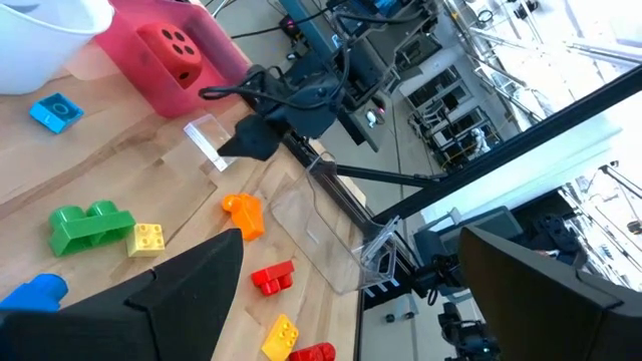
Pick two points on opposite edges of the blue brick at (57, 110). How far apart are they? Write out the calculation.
Real size ≈ 3.8 cm
Edge pixels: (45, 126), (67, 98)
Size in pixels = √((67 − 45)² + (126 − 98)²) = 36 px
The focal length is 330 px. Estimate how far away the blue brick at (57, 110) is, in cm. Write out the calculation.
Depth = focal length × real size ÷ size in pixels = 330 × 3.8 ÷ 36 = 34.8 cm
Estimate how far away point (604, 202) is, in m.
4.065
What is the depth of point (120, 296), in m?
0.062
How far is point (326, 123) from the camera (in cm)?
41.1
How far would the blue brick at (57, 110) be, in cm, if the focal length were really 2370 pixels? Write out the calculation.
Depth = focal length × real size ÷ size in pixels = 2370 × 3.8 ÷ 36 = 250.2 cm
